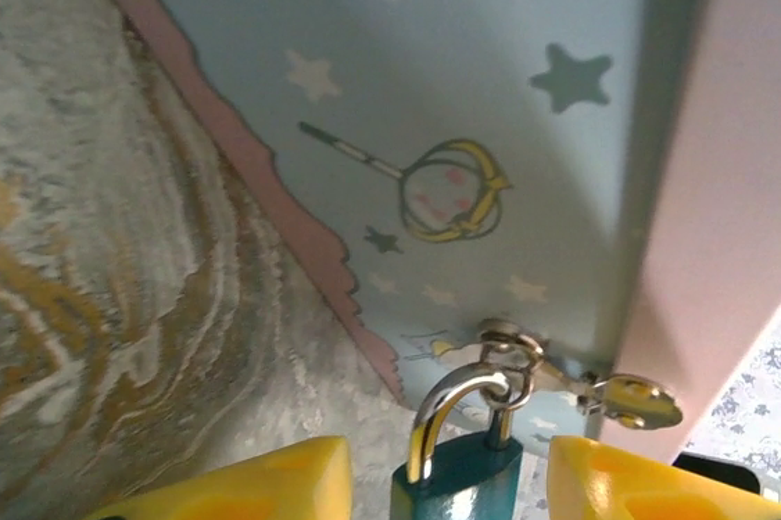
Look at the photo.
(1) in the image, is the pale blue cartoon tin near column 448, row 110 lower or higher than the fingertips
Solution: higher
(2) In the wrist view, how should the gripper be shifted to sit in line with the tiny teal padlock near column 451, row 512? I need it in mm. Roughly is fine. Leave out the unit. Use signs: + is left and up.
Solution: [0, -2]
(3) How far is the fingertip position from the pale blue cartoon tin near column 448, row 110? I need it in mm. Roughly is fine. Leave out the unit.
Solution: 62
